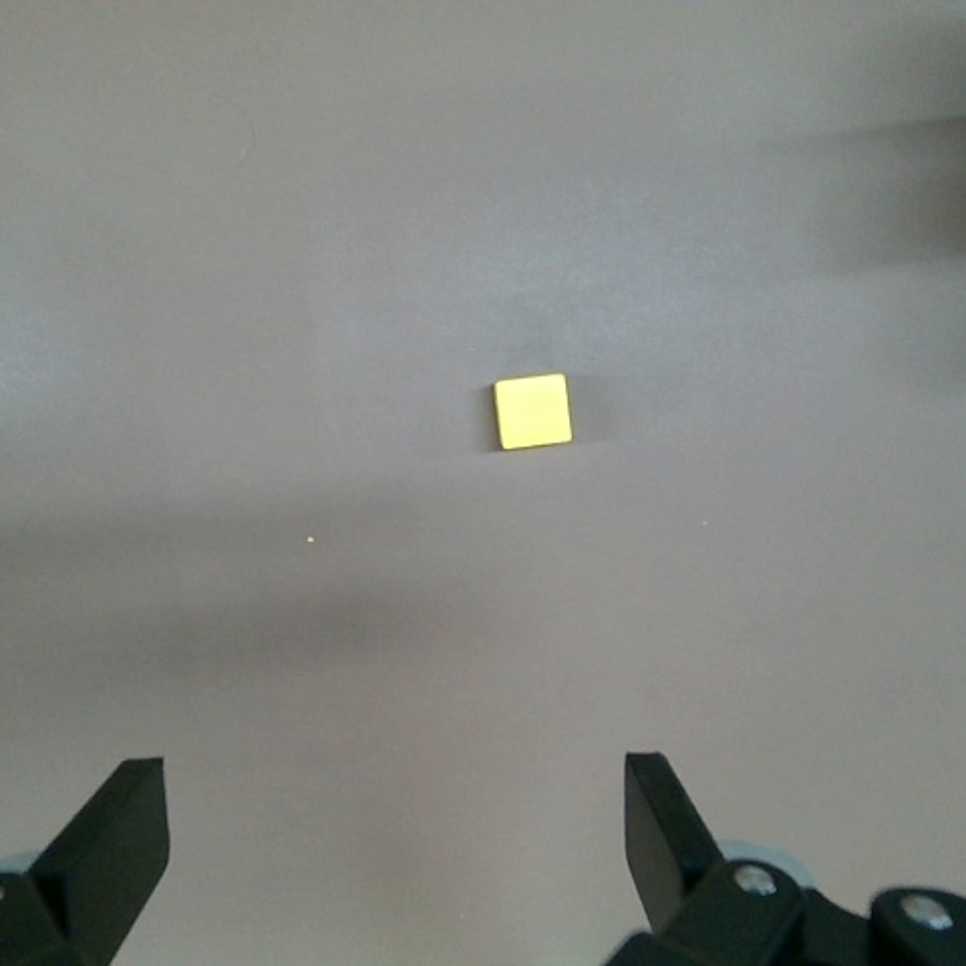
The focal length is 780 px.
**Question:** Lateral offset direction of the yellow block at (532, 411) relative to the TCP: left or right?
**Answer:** right

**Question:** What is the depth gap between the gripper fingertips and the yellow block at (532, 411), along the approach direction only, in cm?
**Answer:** 41.6

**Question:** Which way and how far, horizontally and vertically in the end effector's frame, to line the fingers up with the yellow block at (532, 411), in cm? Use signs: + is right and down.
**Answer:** 7.6, -6.7

